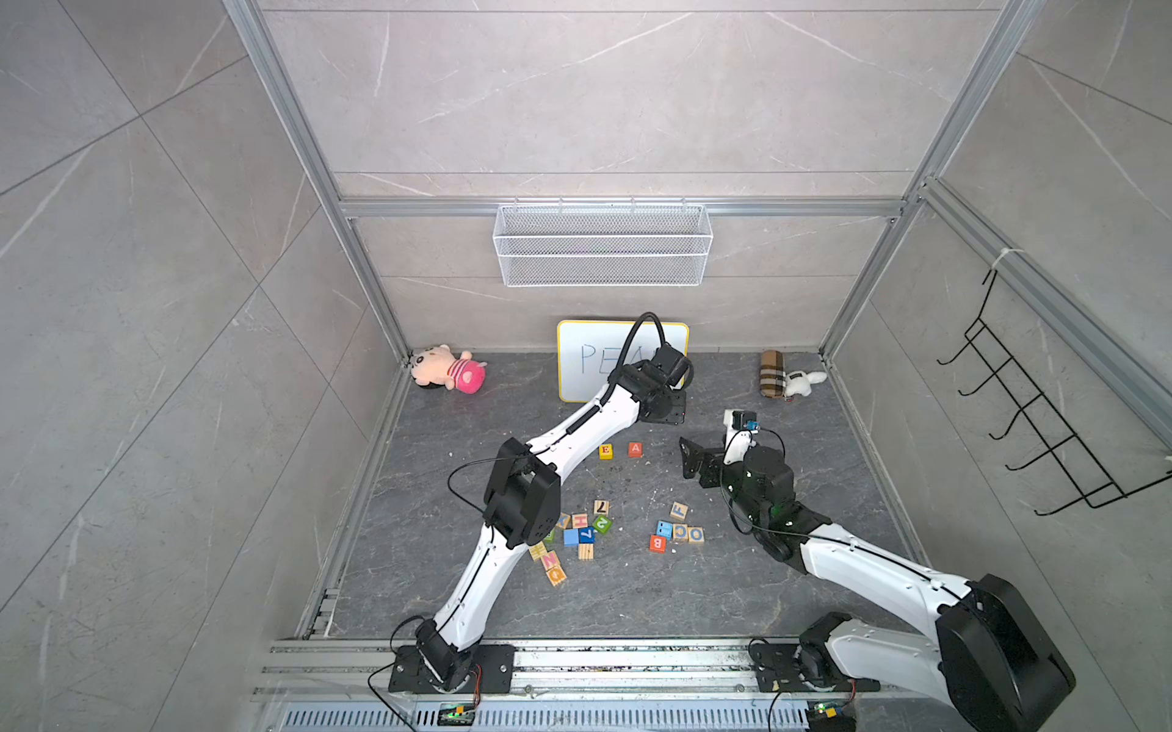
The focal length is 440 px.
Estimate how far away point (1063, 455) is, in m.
0.659
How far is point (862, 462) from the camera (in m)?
1.019
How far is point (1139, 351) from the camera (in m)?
0.565
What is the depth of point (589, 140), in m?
0.845
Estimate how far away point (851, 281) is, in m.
1.107
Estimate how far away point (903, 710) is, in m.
0.717
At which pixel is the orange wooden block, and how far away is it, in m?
(556, 575), 0.842 m
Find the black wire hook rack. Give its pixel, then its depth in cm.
(1097, 484), 59.5 cm
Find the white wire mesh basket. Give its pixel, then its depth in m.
(534, 252), 0.955 m
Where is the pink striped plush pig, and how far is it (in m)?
(432, 366), 1.100 m
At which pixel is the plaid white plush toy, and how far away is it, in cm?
(774, 382), 111.9 cm
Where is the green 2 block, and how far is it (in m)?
(602, 524), 0.906 m
